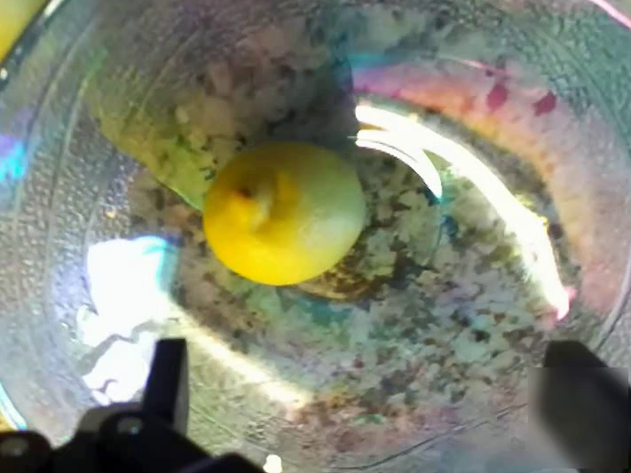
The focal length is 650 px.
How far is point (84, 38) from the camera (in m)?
0.20
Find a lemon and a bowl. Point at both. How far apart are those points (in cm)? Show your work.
Lemon: pixel (282, 209), depth ≈ 25.3 cm
Bowl: pixel (563, 125), depth ≈ 28.3 cm
Offset in the image plane ≈ 13.0 cm
Depth offset = 28.3 - 25.3 = 3.0 cm
Straight-line distance = √(offset in the image plane² + depth offset²) = √(13.0² + 3.0²) = 13.3 cm
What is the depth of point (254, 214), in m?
0.26
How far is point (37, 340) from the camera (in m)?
0.27
